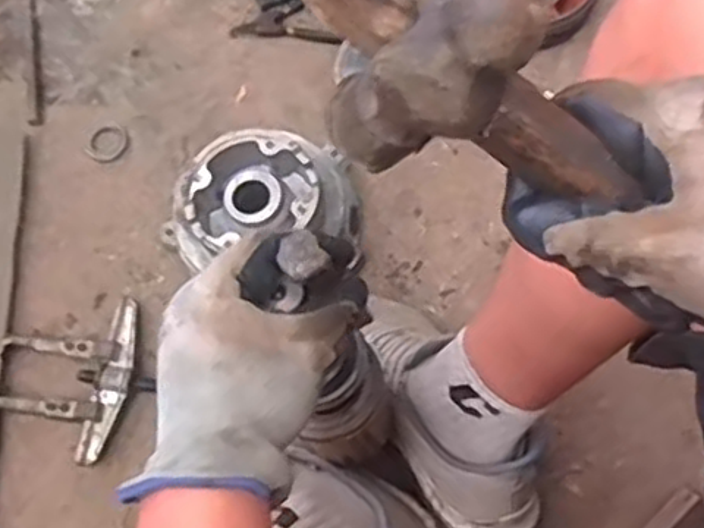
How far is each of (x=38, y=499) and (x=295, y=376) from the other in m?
0.56

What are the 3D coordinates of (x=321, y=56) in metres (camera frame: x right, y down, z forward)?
(-0.032, -0.237, 1.010)

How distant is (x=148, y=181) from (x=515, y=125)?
30.26 inches

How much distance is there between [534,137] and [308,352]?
8.05 inches

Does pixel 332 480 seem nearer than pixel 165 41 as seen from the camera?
Yes

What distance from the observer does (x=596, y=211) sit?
29.8 centimetres

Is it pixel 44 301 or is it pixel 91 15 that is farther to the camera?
pixel 91 15

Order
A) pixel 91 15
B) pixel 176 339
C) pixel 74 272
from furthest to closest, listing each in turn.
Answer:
pixel 91 15 → pixel 74 272 → pixel 176 339

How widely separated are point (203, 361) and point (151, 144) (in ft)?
2.06

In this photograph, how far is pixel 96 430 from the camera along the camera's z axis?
0.90m

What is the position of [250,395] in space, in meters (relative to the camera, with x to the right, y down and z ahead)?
(-0.048, 0.063, 0.434)

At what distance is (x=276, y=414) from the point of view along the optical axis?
1.419 feet

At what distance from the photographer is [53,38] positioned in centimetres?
109.4

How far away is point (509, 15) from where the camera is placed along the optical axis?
0.812 feet

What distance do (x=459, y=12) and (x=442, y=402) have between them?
20.05 inches

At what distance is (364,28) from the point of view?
0.28 m

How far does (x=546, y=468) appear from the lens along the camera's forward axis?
2.757 feet

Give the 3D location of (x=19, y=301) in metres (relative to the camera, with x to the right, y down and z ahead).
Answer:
(-0.345, 0.039, 0.968)

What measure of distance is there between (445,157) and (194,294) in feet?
1.83

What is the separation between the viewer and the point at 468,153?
3.189 feet

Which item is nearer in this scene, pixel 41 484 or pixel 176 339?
pixel 176 339

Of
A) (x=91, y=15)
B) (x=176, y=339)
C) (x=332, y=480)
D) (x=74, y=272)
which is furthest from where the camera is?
(x=91, y=15)

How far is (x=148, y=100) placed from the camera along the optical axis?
3.421 feet
